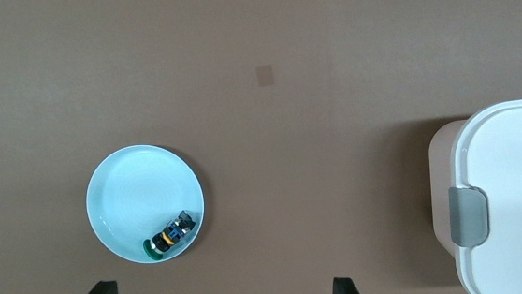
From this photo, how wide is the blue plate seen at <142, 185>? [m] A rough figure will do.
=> About 0.19 m across.
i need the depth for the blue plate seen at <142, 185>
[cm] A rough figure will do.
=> 57 cm from the camera.
